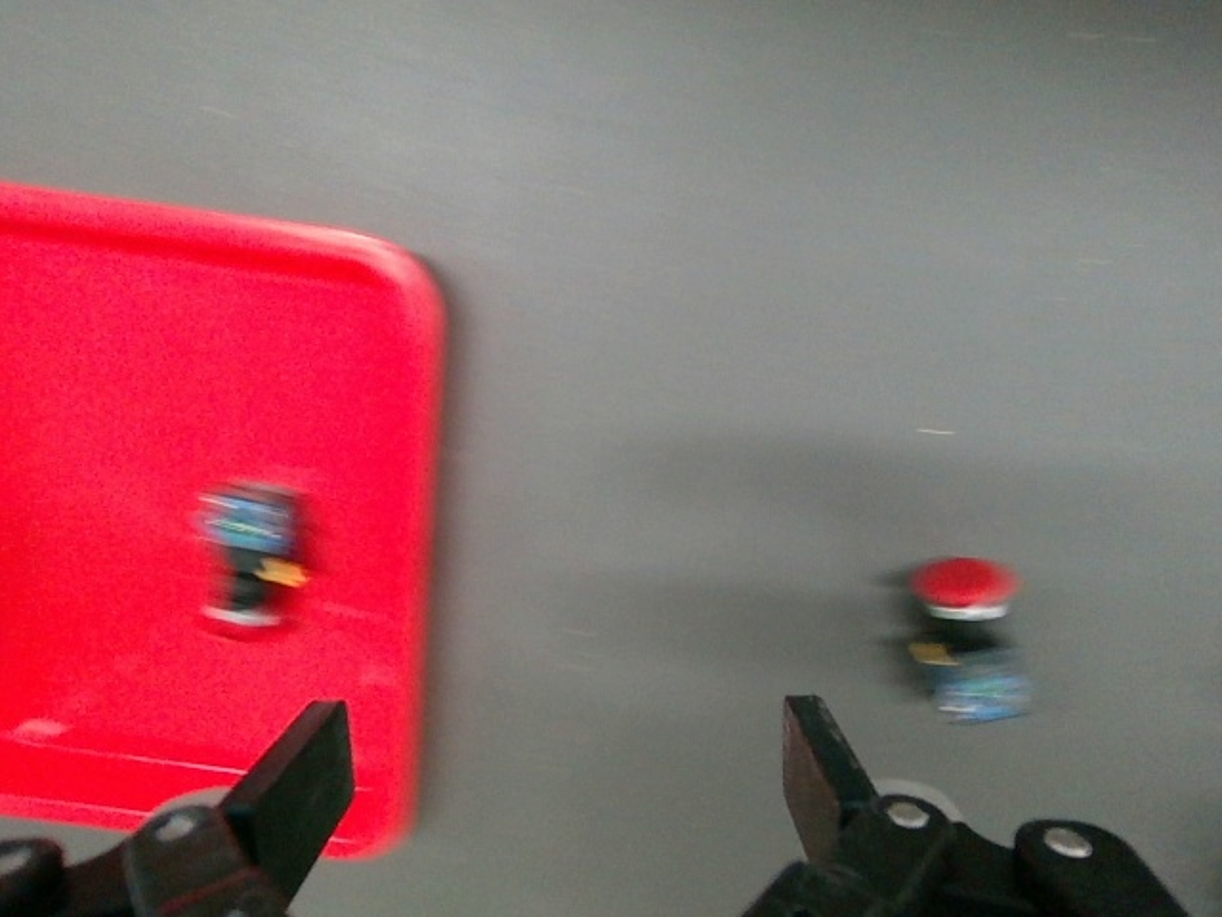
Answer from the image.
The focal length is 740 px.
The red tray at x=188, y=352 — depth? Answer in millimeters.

366 mm

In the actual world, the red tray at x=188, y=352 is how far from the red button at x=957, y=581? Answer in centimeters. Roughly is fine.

40 cm

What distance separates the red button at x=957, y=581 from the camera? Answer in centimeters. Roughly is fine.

36 cm

